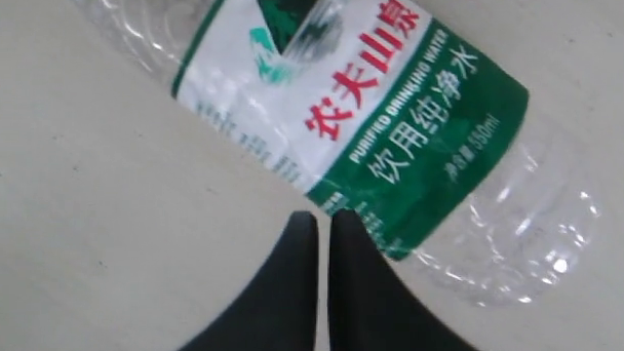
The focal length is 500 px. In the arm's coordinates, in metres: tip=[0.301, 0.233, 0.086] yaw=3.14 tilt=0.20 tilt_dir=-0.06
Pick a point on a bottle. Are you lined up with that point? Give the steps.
Bottle: at (359, 92)
Going straight down, the gripper lands at: (349, 171)
Offset right in the picture ≈ 0.002 m
Offset up in the picture ≈ 0.026 m
Picture right, in the arm's axes = (cos(yaw), sin(yaw)) = (cos(3.14), sin(3.14)) = (-1.000, 0.002)
Picture up, in the arm's axes = (-sin(yaw), cos(yaw)) = (-0.002, -1.000)
Move = offset right × picture right + offset up × picture up = 0.002 × (-1.000, 0.002) + 0.026 × (-0.002, -1.000) = (-0.002, -0.026) m
Goal = tip + move = (0.301, 0.233) + (-0.002, -0.026) = (0.299, 0.207) m
Distance to move = √((-0.002)² + (-0.026)²) = 0.026 m
Lined up (within 0.02 m)? 0.026 ≥ 0.02, so no
